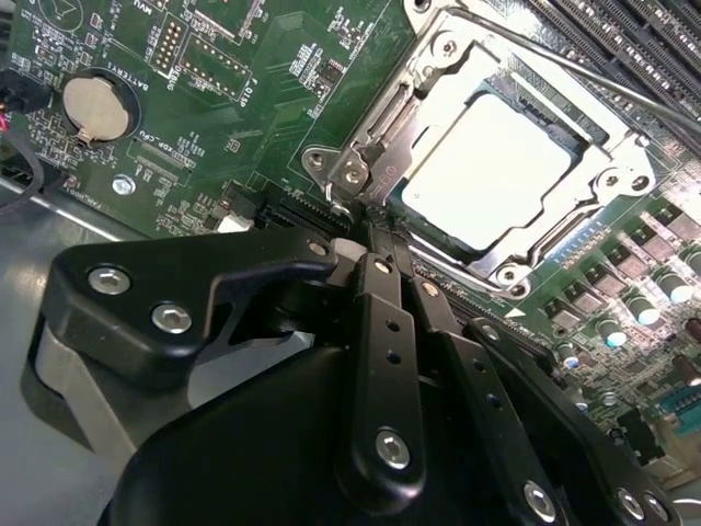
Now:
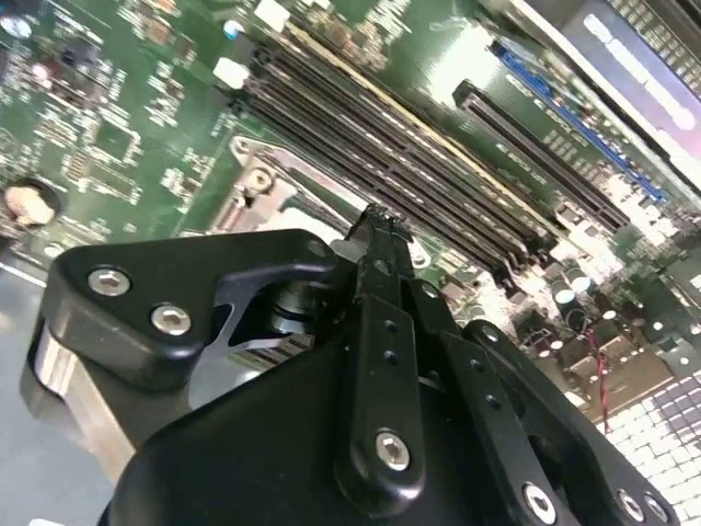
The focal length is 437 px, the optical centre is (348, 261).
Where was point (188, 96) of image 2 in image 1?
out of view
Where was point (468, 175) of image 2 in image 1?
out of view
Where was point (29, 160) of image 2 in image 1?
[98, 39]
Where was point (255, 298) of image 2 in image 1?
on the gripper
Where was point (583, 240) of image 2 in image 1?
out of view
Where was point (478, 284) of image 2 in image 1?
out of view
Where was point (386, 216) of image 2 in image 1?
on the gripper
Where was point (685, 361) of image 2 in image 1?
out of view
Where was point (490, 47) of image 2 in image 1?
out of view
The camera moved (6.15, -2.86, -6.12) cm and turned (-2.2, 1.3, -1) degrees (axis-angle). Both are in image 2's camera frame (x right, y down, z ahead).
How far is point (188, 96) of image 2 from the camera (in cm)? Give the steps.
Match in image 1: out of view, so can't triangulate
Depth: about 16.6 cm
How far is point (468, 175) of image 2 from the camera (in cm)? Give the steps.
Match in image 1: out of view, so can't triangulate
Depth: about 17.8 cm
